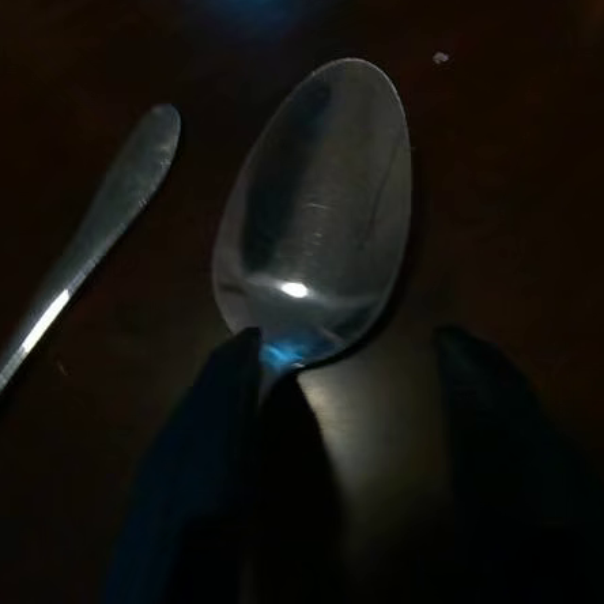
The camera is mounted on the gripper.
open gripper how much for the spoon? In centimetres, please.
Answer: 4.1 cm.
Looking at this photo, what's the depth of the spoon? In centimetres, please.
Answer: 11.6 cm.
